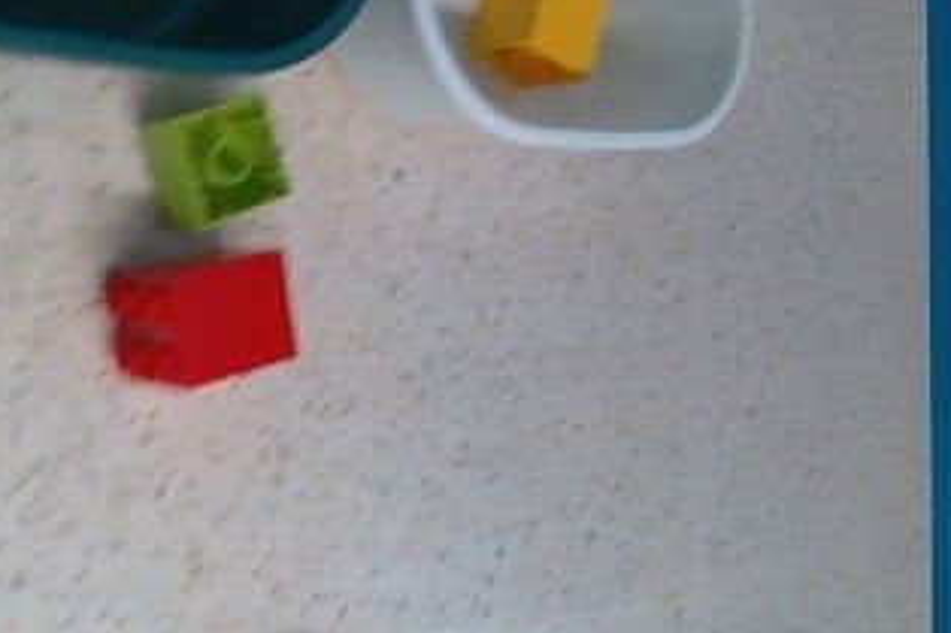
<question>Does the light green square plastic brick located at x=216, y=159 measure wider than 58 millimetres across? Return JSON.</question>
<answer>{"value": false}</answer>
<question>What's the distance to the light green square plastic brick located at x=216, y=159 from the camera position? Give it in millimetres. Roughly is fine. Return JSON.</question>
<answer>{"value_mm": 336}</answer>
